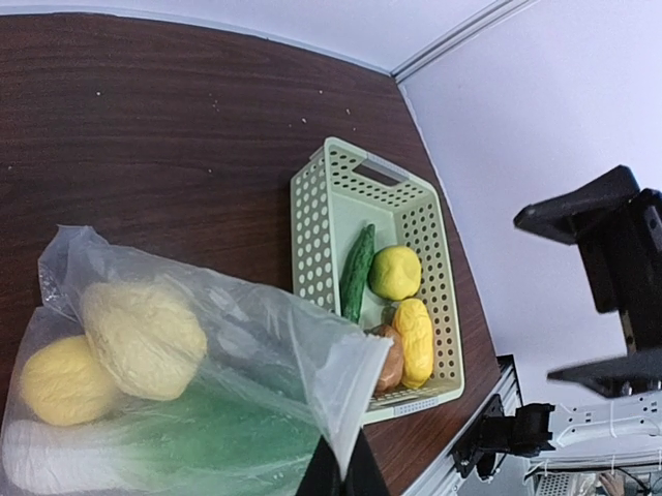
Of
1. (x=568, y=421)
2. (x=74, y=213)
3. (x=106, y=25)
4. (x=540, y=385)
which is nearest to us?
(x=74, y=213)

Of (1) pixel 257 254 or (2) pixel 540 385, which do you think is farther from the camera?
(2) pixel 540 385

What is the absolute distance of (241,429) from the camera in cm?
19.8

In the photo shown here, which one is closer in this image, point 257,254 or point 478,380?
point 257,254

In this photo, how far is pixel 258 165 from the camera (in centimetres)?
39.4

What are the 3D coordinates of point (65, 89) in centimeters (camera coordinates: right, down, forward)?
(-28.0, -17.2, 24.9)

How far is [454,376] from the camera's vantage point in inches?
16.60

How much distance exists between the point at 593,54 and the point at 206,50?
2.228ft

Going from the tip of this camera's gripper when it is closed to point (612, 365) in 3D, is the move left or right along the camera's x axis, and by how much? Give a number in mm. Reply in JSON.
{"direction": "right", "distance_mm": 120}

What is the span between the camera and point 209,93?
372 millimetres

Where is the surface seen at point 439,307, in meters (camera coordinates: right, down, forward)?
(0.134, 0.067, 0.455)

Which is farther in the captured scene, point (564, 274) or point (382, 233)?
point (564, 274)

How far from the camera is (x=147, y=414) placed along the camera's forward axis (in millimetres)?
190

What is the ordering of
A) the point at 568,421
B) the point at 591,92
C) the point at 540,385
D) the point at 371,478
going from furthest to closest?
the point at 540,385 > the point at 591,92 > the point at 568,421 > the point at 371,478

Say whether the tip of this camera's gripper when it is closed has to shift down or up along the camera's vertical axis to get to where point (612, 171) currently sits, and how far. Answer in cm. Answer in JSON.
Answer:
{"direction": "up", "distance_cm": 10.1}

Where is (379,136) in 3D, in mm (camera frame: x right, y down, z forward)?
(69, -215, 588)

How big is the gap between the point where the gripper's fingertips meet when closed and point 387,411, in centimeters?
24.1

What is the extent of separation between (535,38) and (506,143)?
0.789 feet

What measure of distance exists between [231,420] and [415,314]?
0.939ft

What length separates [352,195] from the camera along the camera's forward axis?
47.7cm

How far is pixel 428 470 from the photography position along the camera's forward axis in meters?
0.444

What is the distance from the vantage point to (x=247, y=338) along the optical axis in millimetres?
199

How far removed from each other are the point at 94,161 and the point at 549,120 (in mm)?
729

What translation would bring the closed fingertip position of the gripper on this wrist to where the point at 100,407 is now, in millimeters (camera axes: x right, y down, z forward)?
(-151, 41, 76)

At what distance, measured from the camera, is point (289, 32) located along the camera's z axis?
1.665ft

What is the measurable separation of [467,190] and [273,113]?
1.511 feet
